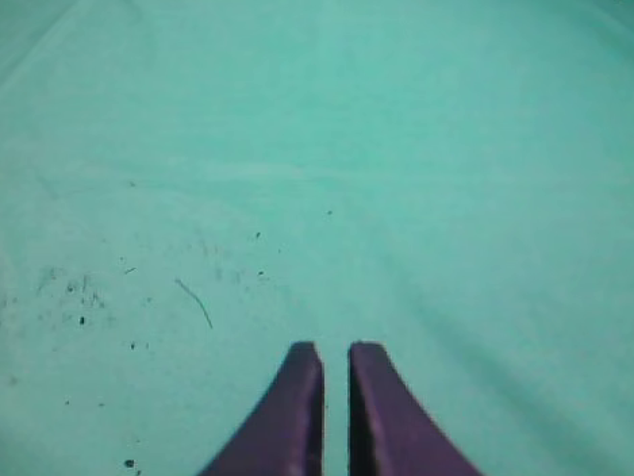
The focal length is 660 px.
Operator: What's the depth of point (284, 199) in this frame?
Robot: Point (284, 199) sits about 37.5 centimeters away.
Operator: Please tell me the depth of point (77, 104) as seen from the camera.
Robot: Its depth is about 47.2 centimeters.
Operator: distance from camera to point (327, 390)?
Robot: It's 27.4 centimeters away.
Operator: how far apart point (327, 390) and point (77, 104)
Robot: They're about 30.6 centimeters apart.
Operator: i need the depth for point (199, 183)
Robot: Close to 39.2 centimeters.
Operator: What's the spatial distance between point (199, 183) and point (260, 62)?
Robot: My estimate is 15.9 centimeters.
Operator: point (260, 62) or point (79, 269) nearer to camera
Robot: Point (79, 269) is closer to the camera.
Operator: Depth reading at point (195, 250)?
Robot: About 34.5 centimeters from the camera.
